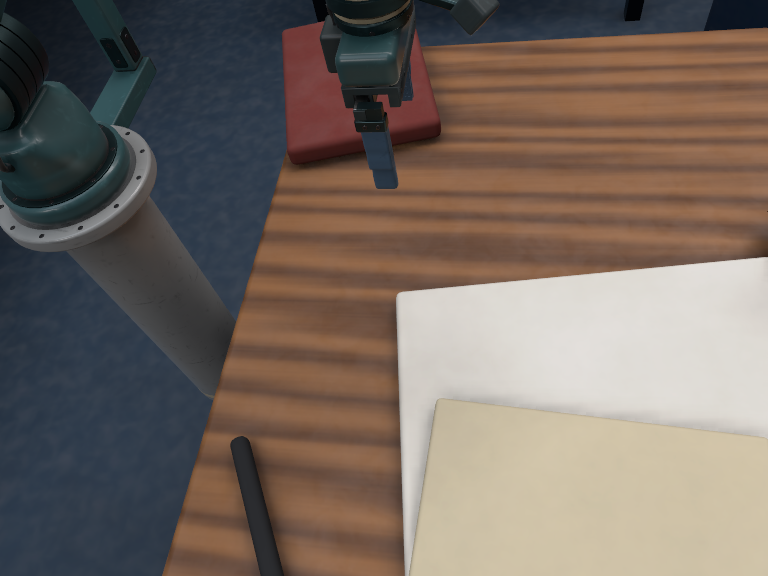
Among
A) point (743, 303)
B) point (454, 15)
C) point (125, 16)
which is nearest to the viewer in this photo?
point (454, 15)

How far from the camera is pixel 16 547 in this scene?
1396mm

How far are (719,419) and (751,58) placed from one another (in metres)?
0.572

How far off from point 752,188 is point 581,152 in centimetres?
20.6

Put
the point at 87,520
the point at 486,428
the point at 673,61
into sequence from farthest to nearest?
the point at 87,520 > the point at 673,61 > the point at 486,428

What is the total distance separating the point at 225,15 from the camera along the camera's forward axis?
252.6 cm

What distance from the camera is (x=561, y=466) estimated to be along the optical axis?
0.547 meters

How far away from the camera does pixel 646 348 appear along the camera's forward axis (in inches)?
24.28

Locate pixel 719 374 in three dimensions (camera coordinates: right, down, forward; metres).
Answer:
(0.327, 0.084, 0.591)

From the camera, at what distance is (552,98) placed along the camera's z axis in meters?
0.872

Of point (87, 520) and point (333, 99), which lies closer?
point (333, 99)

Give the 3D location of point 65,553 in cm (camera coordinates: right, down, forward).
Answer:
(-72.1, 60.1, 137.2)

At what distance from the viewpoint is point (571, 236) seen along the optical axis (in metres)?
0.734

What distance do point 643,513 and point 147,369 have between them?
54.67 inches

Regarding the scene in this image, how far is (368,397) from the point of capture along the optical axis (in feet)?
2.152

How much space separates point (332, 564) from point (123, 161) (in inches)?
18.32

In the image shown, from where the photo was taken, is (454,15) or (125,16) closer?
(454,15)

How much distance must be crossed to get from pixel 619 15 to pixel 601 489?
2.076 meters

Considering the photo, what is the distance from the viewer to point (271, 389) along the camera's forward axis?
0.679 meters

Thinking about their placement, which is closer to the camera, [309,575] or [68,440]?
[309,575]

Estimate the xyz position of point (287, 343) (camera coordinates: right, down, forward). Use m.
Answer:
(-0.113, 0.065, 0.709)

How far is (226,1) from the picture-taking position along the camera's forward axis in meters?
2.587

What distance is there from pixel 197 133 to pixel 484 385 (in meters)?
1.804
